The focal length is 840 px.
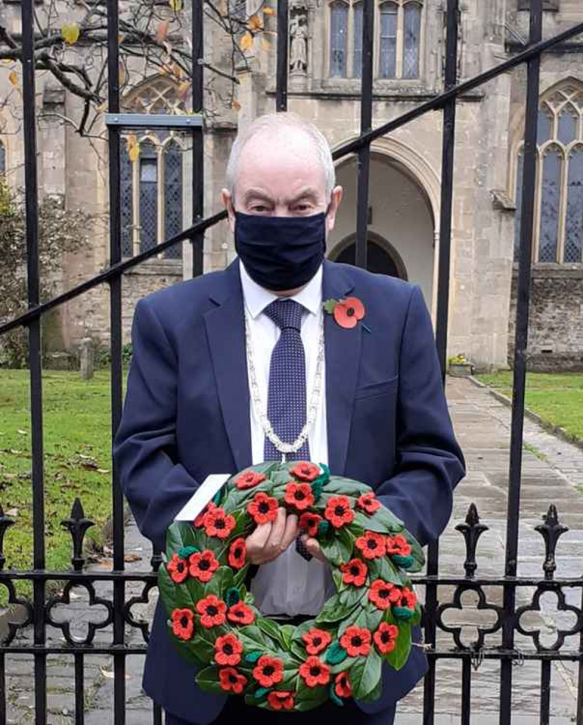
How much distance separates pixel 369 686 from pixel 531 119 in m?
1.82

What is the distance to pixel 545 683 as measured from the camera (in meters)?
2.71

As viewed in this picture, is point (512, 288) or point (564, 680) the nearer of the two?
point (564, 680)

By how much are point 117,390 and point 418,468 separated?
1097 mm

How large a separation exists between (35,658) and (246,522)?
1.35 meters

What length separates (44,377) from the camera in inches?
651

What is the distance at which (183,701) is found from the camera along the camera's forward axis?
6.84ft

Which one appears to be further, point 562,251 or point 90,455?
point 562,251

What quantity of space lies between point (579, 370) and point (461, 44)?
8.94 meters

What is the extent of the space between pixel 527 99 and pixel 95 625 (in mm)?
2210

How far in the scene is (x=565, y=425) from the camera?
10.8 metres

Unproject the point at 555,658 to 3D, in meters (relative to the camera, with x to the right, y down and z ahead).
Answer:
(0.85, 0.95, 2.70)

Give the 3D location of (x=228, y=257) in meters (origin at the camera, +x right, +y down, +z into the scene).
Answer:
(-1.11, -1.85, 14.84)

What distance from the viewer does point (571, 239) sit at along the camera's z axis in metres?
21.4

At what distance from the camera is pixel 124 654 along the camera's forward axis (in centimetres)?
273

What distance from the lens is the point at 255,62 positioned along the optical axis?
15.9 metres

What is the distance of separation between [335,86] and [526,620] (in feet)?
51.5

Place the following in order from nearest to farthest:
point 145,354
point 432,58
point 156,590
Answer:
1. point 145,354
2. point 156,590
3. point 432,58

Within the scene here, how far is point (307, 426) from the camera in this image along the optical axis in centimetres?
203

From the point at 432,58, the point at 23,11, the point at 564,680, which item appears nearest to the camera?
the point at 23,11

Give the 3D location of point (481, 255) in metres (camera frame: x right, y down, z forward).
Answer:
(4.37, -2.47, 19.30)

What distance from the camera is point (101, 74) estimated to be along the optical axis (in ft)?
12.0

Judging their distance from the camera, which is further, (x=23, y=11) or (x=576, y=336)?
(x=576, y=336)
